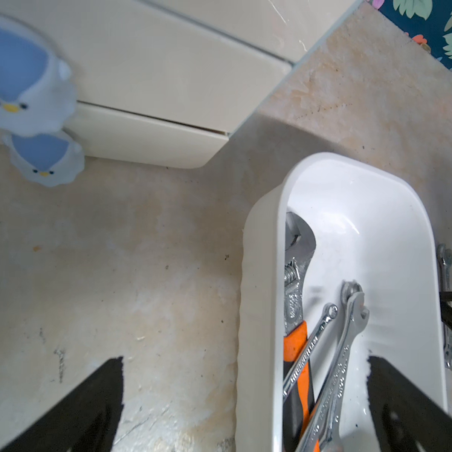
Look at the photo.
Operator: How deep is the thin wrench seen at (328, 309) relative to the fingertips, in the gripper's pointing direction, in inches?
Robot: 3.7
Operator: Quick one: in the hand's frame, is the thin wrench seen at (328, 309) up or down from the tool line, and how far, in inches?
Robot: 2.4 down
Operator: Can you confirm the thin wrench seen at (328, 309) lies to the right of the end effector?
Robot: Yes
